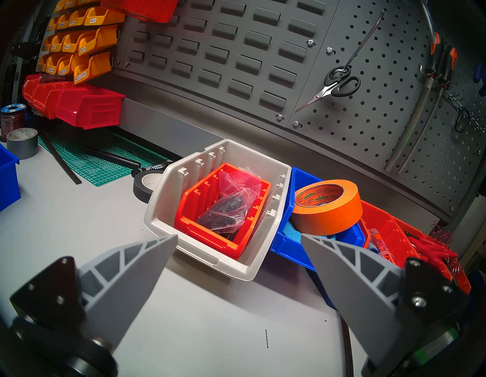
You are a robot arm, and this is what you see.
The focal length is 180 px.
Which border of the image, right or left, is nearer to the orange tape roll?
Right.
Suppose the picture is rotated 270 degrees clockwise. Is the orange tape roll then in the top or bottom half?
Top.
